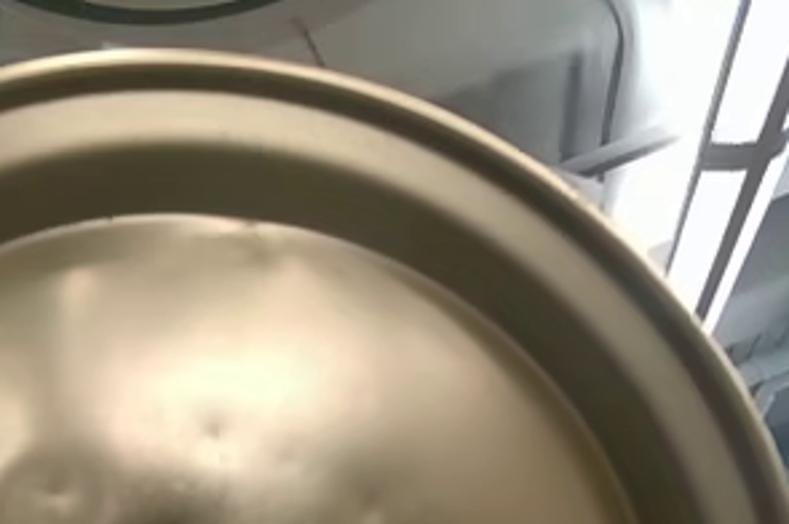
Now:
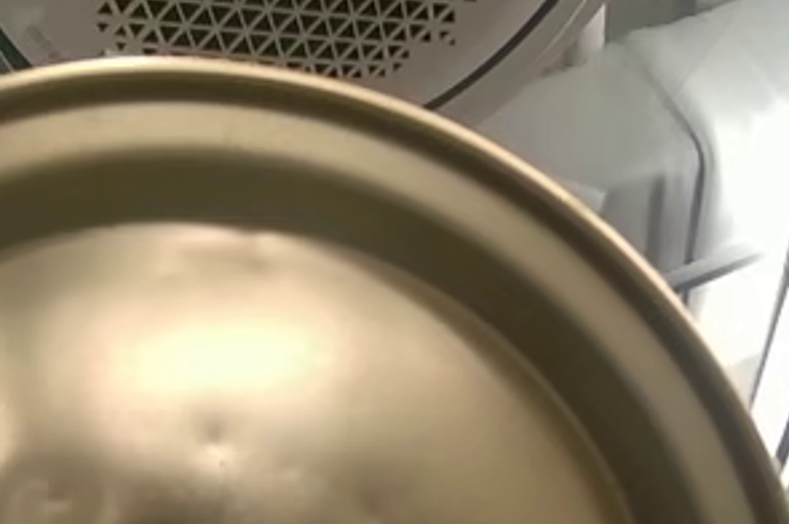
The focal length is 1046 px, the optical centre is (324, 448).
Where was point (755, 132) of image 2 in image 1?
[675, 8]
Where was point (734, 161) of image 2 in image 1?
[653, 38]
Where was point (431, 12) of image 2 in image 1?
out of view
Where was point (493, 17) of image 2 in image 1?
out of view
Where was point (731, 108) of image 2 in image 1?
out of view
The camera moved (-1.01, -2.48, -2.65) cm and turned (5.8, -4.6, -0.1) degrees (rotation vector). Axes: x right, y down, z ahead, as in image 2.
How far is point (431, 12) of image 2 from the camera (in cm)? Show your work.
Match in image 1: out of view, so can't triangulate
Estimated depth ≈ 127.6 cm
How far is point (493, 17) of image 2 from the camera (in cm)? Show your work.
Match in image 1: out of view, so can't triangulate
Estimated depth ≈ 132.1 cm
